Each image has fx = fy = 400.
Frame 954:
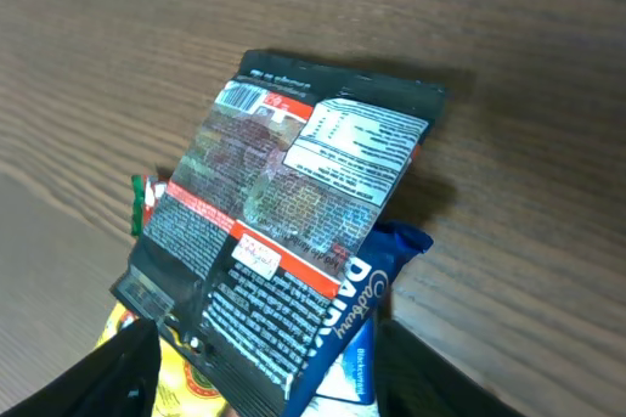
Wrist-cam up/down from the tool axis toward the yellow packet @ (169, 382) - down
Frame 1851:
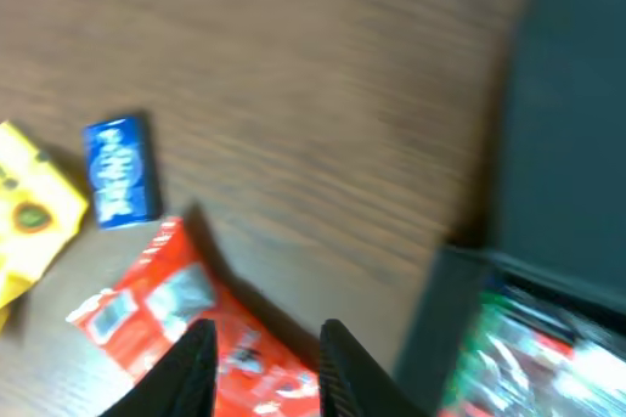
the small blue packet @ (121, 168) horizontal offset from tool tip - left 0.10 metres
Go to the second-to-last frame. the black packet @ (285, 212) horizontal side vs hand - right
